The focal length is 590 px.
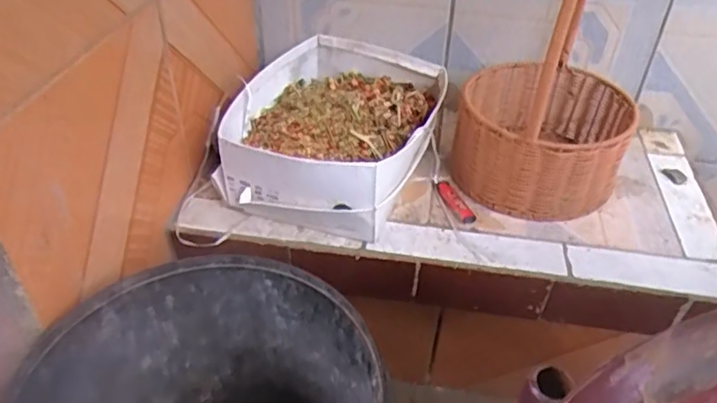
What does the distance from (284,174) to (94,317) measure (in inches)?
9.90

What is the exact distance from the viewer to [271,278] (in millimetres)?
587

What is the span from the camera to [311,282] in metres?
0.559

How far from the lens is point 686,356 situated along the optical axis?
182 mm

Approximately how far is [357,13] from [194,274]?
51.7 centimetres

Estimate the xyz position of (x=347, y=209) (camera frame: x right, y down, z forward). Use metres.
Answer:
(-0.013, 0.009, 0.681)

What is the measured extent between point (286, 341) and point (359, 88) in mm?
378

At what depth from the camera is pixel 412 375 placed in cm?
89.1

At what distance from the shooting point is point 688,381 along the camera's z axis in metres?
0.180

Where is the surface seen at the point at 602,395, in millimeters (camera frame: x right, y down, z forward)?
(82, 65, 196)

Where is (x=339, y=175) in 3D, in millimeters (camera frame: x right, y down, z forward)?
(-21, -28, 650)

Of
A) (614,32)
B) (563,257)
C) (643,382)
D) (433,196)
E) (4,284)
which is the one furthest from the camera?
(614,32)

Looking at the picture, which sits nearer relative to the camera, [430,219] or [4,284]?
[4,284]

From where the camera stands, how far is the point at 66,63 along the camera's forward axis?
0.508 metres

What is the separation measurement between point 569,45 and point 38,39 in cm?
66.8

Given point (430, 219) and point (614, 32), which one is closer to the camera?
point (430, 219)

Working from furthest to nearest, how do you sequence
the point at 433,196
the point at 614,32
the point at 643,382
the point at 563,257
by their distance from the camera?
1. the point at 614,32
2. the point at 433,196
3. the point at 563,257
4. the point at 643,382

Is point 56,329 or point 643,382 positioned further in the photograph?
point 56,329

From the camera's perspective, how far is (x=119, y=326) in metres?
0.579

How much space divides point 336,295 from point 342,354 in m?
0.072

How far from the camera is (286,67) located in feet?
2.816

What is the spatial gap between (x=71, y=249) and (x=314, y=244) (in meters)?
0.269

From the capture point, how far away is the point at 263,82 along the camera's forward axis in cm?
80.2
